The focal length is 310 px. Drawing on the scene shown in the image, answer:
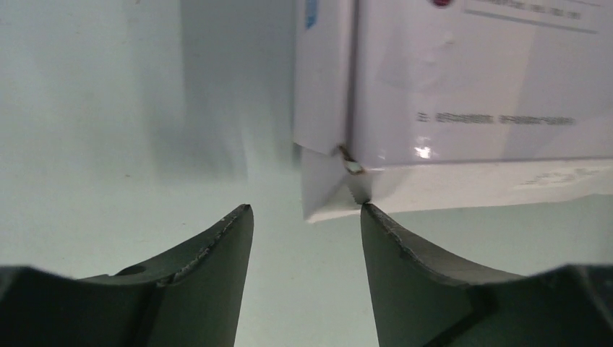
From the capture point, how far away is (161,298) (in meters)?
0.058

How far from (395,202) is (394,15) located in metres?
0.082

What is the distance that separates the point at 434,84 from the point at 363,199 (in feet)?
0.182

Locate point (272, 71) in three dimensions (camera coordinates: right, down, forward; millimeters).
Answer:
(-19, -54, 162)

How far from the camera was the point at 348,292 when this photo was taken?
0.205 m

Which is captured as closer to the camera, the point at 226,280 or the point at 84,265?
the point at 226,280

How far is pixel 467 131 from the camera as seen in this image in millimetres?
123

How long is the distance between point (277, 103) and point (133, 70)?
0.069 metres

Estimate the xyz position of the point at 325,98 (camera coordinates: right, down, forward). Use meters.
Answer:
(0.007, -0.030, 0.124)

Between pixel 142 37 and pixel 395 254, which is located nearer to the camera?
pixel 395 254

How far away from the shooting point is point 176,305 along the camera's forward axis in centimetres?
6.4

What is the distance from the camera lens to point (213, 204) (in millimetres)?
166

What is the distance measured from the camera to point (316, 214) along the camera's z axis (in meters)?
0.154

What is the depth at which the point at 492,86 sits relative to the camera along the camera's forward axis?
0.408ft

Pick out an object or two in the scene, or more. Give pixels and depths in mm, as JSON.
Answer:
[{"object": "box", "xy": [463, 72], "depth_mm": 120}]

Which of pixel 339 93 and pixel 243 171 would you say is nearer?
pixel 339 93

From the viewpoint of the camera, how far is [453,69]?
118 millimetres

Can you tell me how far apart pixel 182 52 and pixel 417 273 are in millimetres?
140
